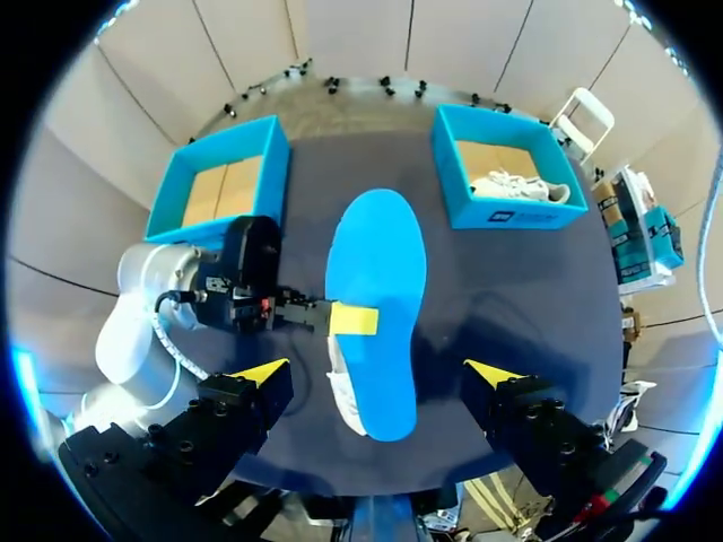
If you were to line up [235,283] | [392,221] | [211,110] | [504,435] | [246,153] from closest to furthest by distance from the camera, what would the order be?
[504,435]
[235,283]
[392,221]
[246,153]
[211,110]

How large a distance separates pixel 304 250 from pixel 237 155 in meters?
0.394

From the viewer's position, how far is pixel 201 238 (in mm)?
444

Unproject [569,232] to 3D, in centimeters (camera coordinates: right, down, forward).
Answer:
(59.5, -14.2, 54.9)

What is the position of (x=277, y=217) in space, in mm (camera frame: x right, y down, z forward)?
(-235, -142, 513)

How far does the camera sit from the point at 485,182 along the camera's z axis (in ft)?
1.630

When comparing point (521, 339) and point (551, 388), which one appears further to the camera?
point (521, 339)

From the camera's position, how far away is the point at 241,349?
473 millimetres

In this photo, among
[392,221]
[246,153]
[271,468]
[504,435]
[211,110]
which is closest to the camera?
[504,435]

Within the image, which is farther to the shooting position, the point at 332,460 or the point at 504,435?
the point at 332,460

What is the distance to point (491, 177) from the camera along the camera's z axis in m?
0.490

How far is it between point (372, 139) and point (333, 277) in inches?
21.96

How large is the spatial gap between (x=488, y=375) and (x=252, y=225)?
0.204 metres

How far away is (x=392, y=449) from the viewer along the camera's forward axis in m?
0.430

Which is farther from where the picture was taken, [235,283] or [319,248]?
[319,248]

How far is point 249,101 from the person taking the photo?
1.695 meters

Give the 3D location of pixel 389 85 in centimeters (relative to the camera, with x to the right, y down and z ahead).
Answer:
(10.9, -179.1, 167.9)

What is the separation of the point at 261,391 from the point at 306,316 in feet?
0.351

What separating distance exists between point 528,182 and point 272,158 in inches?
24.14

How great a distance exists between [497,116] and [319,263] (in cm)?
61.9

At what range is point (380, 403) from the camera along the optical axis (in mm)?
210

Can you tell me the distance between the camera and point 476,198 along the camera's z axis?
0.404 metres

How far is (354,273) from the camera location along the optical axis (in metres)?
0.205
